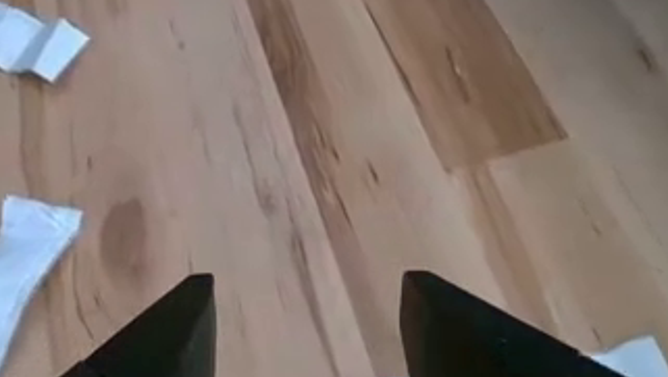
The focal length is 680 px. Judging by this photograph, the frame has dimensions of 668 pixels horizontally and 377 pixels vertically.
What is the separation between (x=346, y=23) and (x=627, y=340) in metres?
0.148

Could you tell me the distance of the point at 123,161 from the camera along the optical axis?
23.9 centimetres

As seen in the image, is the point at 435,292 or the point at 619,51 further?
the point at 619,51

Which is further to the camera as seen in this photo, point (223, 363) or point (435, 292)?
point (223, 363)

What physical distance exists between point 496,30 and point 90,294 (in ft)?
0.576

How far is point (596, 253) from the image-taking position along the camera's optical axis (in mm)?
216

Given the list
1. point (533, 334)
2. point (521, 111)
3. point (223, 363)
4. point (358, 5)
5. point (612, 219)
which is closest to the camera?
point (533, 334)

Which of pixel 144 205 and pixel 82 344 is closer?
pixel 82 344

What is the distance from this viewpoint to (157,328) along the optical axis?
8.1 cm

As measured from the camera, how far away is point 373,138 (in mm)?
240

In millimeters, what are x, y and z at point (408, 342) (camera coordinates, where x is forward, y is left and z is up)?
(102, -11, -23)

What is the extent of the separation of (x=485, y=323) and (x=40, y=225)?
7.09 inches

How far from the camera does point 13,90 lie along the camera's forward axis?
25.7cm

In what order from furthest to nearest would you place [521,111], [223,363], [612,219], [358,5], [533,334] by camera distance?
[358,5] → [521,111] → [612,219] → [223,363] → [533,334]

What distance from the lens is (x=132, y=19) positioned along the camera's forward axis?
273 mm

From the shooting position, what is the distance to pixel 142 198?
23.0 centimetres

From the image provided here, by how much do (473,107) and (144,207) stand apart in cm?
12.0

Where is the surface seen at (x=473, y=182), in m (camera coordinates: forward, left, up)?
(0.230, -0.045, 0.002)

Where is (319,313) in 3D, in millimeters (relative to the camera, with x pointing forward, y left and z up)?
(209, 5, -38)

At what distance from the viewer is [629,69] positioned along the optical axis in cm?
25.1

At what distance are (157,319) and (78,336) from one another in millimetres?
139

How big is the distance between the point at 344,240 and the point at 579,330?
0.240 ft

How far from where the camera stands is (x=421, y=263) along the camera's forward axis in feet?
0.708
